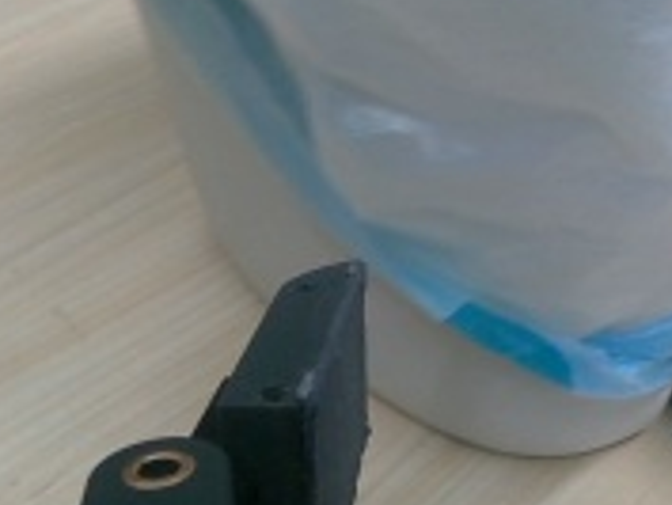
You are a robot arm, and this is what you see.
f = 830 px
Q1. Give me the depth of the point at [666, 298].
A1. around 157 millimeters

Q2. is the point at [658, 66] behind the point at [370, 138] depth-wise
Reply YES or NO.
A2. NO

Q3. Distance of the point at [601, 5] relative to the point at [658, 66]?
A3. around 14 millimeters

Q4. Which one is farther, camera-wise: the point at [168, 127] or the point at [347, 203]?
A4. the point at [168, 127]

